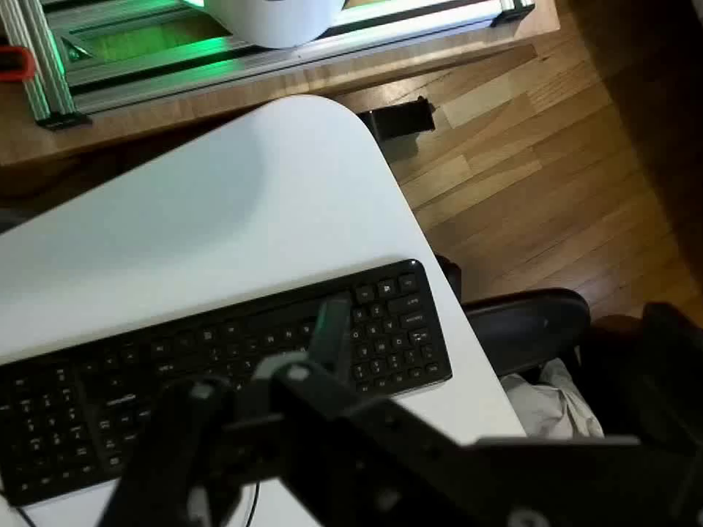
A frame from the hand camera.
A straight line from the wooden board at [137, 115] to point [625, 244] would be 1.22 metres long.
The distance of point [157, 294] from point [526, 278] is about 0.99 metres.
Along the camera's viewing axis, the wooden board at [137, 115] is 0.56 metres out.
Measured from the camera, point [157, 294] is 0.57 metres away.
